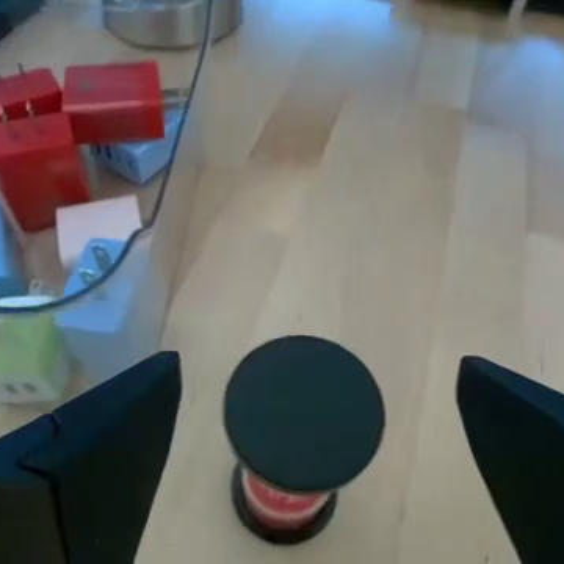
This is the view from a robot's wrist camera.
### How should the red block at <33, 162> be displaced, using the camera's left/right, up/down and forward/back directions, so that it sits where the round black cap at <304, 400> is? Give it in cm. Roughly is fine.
Right by 13 cm, down by 10 cm, back by 12 cm

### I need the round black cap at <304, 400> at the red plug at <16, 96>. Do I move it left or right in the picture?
Left

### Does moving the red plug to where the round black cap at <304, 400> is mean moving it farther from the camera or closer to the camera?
Closer

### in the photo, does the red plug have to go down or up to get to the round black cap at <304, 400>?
Down

